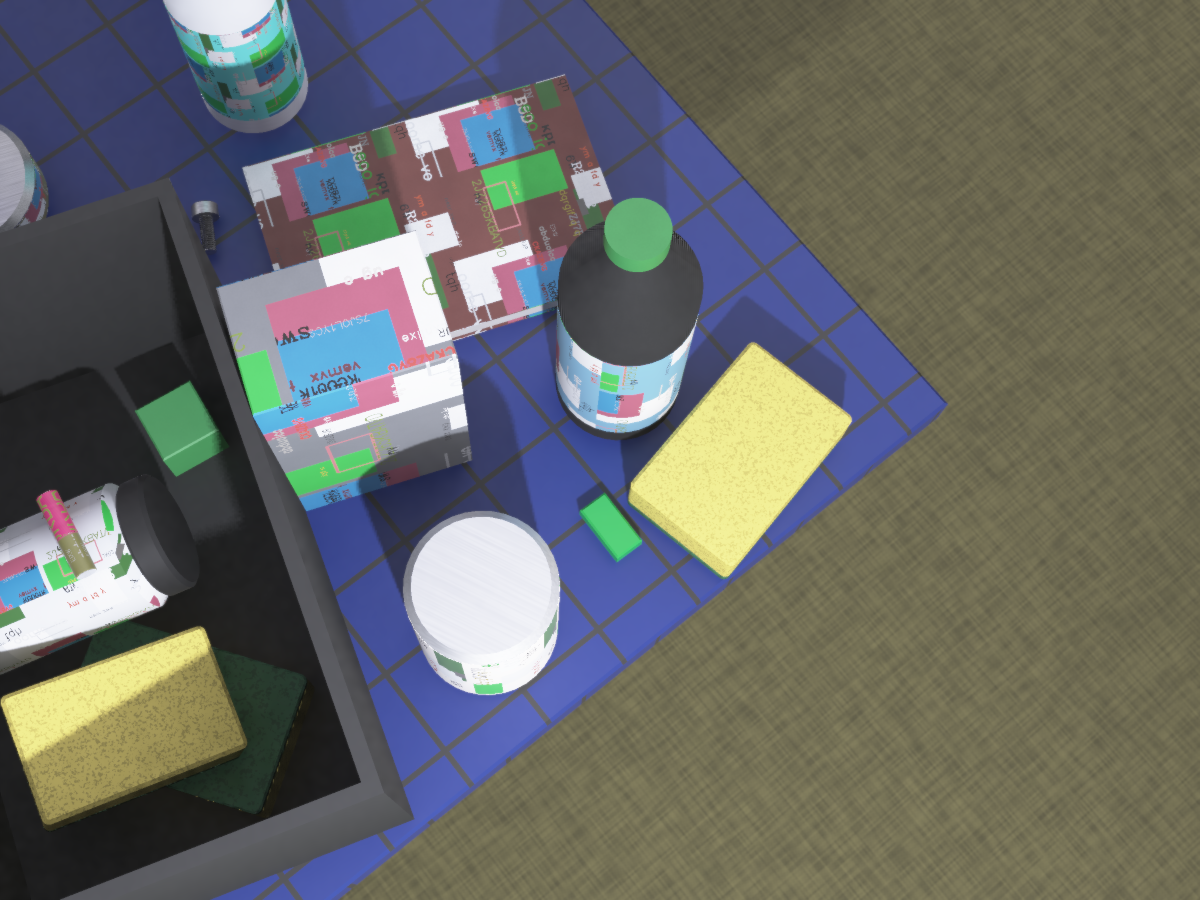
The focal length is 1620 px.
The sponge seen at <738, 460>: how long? 111 millimeters
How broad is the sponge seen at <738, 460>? 71 millimeters
